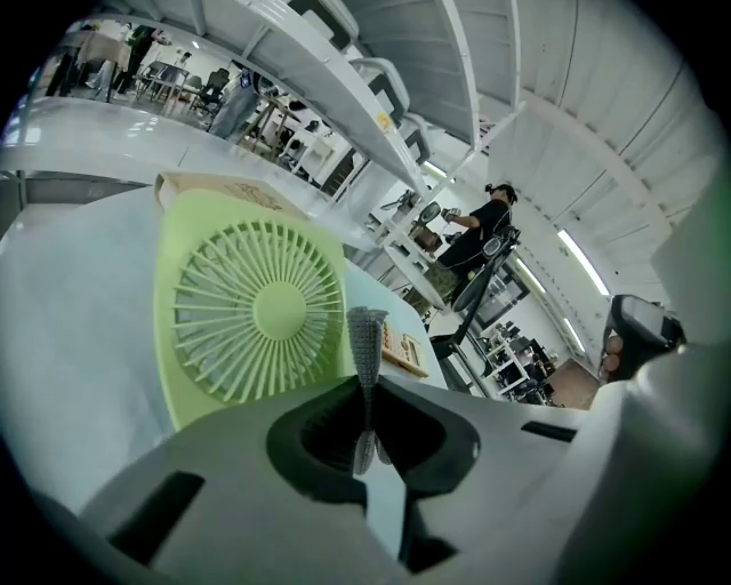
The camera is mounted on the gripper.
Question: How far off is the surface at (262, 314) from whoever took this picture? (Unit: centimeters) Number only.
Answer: 8.9

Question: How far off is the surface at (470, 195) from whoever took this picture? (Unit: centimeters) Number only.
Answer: 369.8

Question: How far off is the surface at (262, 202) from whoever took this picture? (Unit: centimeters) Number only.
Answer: 23.9

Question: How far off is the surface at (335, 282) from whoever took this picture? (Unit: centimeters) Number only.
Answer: 14.4

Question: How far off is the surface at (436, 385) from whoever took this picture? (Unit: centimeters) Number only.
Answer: 28.9

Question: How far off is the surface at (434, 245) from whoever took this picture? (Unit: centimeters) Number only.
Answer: 167.6

